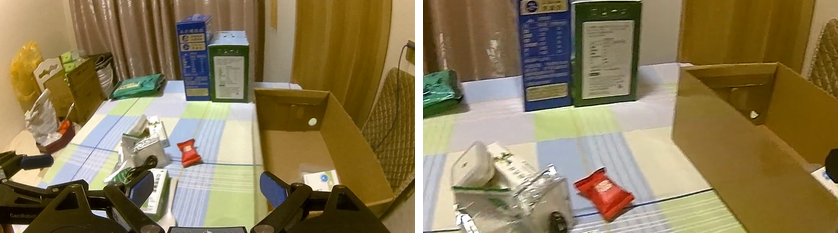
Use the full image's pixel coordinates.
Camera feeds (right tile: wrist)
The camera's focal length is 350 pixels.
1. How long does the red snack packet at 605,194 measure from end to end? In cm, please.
6.4 cm
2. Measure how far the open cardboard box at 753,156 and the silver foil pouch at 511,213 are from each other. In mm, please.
267 mm
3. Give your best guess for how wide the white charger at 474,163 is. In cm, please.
6.6 cm
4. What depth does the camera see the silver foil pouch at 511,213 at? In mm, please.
351 mm
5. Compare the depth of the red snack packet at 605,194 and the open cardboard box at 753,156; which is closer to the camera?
The open cardboard box
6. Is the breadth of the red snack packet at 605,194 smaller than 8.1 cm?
Yes
